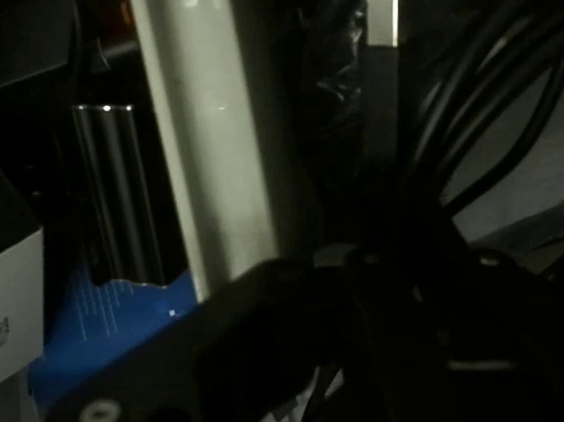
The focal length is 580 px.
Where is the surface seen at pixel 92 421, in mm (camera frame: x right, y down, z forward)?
(-26, 29, 81)

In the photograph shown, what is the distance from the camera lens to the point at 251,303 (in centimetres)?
10.8

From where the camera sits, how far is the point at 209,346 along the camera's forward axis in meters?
0.096

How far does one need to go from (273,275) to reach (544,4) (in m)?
0.097

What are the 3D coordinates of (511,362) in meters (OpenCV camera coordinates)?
(0.037, 0.025, 0.094)

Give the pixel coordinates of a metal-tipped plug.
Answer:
[381, 67]

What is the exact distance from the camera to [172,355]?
9.4 cm

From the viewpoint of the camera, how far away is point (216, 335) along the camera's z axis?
3.88 inches

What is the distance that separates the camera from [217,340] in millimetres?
97

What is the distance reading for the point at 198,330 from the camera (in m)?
0.100

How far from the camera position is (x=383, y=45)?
14.1 centimetres

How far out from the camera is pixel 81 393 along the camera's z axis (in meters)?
0.086
